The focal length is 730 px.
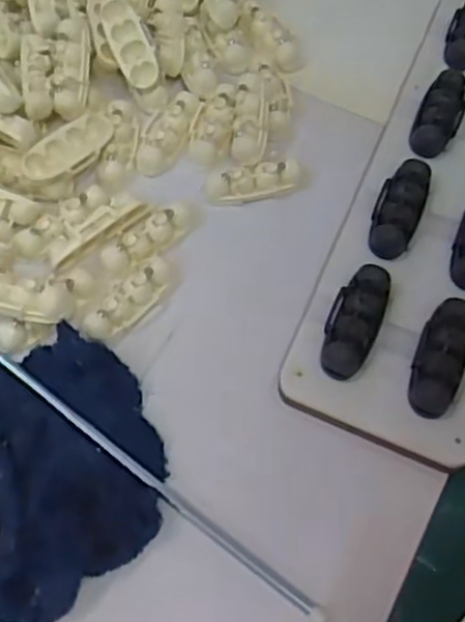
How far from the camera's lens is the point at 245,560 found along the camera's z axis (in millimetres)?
356

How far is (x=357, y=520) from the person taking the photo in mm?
364

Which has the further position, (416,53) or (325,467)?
(416,53)

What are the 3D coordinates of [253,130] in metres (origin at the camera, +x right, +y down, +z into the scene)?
(0.013, -0.110, 0.435)

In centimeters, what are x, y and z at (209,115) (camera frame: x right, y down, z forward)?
(-1.4, -12.5, 45.6)

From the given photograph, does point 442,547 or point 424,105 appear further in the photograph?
point 424,105

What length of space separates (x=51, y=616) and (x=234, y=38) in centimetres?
35.3

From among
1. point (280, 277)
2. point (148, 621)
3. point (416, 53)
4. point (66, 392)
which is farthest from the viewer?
point (416, 53)

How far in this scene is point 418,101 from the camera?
0.44 meters

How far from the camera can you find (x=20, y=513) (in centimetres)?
35.5

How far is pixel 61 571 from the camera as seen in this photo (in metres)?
0.35

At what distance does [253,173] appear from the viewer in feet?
1.42

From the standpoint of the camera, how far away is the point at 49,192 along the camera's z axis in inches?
16.86

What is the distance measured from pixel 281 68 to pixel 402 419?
0.25 meters

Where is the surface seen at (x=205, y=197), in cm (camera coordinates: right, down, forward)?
(-1.6, -6.9, 43.4)

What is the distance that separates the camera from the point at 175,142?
1.480ft

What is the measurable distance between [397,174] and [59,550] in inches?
10.31

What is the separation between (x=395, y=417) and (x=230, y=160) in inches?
7.30

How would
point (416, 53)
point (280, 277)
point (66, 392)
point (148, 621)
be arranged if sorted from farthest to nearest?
point (416, 53), point (280, 277), point (66, 392), point (148, 621)

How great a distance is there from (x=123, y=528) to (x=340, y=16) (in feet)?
1.21

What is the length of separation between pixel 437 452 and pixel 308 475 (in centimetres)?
6.4

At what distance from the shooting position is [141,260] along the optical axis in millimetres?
414

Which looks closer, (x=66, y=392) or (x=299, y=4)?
(x=66, y=392)
